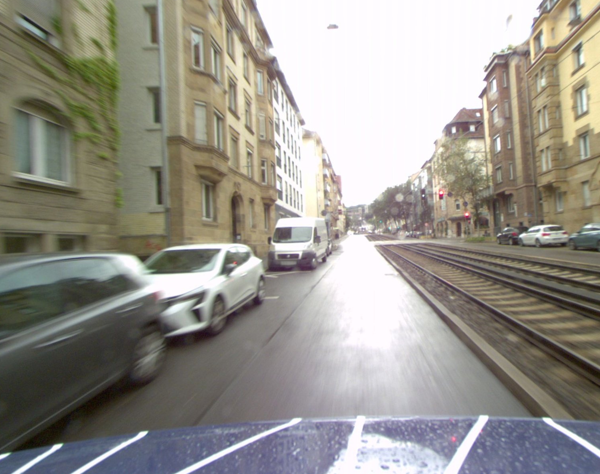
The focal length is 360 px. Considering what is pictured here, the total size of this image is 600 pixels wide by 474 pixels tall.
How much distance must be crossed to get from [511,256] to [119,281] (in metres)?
17.3

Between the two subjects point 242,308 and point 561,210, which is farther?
point 561,210

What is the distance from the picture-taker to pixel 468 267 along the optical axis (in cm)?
1382

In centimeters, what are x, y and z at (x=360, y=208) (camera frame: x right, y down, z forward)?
(1086, -481, 6085)

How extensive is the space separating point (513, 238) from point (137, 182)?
2483cm

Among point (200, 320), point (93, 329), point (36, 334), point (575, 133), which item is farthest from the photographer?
point (575, 133)

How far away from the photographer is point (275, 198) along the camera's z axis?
2801 cm

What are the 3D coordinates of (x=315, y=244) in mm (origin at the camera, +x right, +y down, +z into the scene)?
(859, 340, 16528)

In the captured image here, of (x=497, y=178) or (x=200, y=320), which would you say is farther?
(x=497, y=178)

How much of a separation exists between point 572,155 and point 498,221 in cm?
1718

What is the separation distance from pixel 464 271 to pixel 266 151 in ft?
59.6

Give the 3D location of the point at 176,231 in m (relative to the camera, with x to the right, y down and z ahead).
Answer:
(-4.61, -0.21, 15.31)

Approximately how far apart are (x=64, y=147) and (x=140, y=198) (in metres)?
5.67

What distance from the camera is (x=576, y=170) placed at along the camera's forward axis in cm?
2363

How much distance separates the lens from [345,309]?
25.9ft

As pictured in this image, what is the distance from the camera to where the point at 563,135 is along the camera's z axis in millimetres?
24737

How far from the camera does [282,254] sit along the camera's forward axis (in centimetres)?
1595

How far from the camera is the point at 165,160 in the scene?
1538cm

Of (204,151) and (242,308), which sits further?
(204,151)

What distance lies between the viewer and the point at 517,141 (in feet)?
109

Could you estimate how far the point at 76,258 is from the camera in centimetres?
1030

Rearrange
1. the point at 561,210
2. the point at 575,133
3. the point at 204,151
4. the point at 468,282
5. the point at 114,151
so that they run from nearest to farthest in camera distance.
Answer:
the point at 468,282 → the point at 114,151 → the point at 204,151 → the point at 575,133 → the point at 561,210

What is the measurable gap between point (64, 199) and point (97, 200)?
44.0 inches
